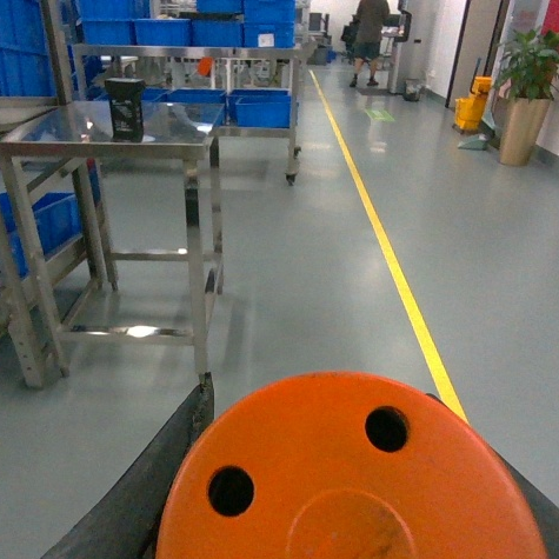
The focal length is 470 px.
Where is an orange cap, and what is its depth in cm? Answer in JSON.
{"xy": [353, 483], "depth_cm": 7.0}
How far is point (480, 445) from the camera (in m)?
0.073
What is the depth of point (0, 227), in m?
1.254
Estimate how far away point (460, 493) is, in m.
0.073
